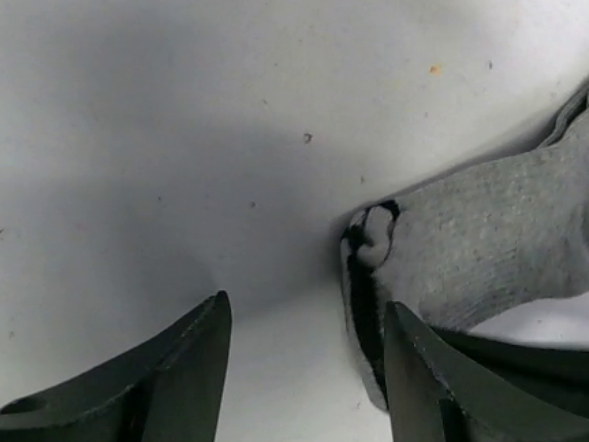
If I'm looking through this camera, how far away is point (380, 71) (centimeters)? Answer: 14.6 cm.
How much distance separates the camera from point (219, 372) (centimeters)? Answer: 13.4 cm.
what is distance between point (219, 372) and point (56, 179)
(in centimeters) Answer: 5.9 cm.
whats closer to the camera point (62, 32) or point (420, 106) Answer: Point (62, 32).
Is point (435, 319) less than 10 cm away from where the picture was taken? Answer: No.
Answer this for the image: point (56, 179) closer to the camera than point (513, 371)? Answer: Yes.
How long would a straight line from point (420, 106) to point (380, 71) be (centimeters)? Answer: 1.9 cm.
